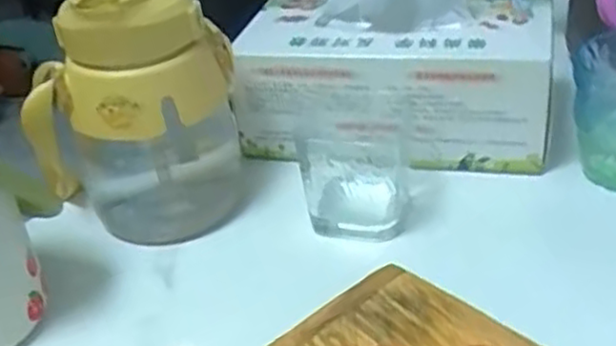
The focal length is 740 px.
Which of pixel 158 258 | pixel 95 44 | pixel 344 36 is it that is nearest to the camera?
pixel 95 44

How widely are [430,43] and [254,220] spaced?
0.584 ft

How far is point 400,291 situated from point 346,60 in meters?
0.19

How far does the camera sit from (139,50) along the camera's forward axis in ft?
1.46

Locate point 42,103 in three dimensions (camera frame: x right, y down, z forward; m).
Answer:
(-0.173, -0.045, 0.486)

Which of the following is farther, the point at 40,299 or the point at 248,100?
the point at 248,100

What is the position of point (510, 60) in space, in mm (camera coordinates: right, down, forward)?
(136, -76, 503)

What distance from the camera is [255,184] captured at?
0.55 meters

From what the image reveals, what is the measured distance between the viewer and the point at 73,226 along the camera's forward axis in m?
0.54

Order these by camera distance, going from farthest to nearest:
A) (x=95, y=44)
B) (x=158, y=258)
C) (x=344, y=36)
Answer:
(x=344, y=36), (x=158, y=258), (x=95, y=44)

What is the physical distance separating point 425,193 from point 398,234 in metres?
0.05

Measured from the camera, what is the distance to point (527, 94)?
512 millimetres

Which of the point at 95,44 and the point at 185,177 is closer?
the point at 95,44

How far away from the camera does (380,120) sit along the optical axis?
21.22 inches

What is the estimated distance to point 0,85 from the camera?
2.23 metres

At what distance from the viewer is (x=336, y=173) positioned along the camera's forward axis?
540mm

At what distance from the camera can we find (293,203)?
52.4 centimetres

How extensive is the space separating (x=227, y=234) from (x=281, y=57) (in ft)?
0.44

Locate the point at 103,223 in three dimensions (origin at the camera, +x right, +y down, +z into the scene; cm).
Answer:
(-14.8, 3.7, 53.7)

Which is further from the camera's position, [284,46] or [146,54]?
[284,46]

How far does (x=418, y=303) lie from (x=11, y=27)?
2036 millimetres

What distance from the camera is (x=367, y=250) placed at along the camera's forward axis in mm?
502

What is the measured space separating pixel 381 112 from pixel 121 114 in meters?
0.18
